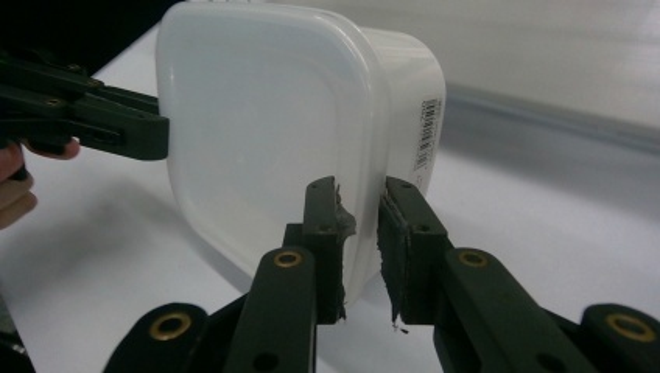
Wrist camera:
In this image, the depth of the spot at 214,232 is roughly 19.4 cm.
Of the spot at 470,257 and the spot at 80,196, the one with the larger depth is the spot at 80,196.
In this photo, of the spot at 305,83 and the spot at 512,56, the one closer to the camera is the spot at 305,83.
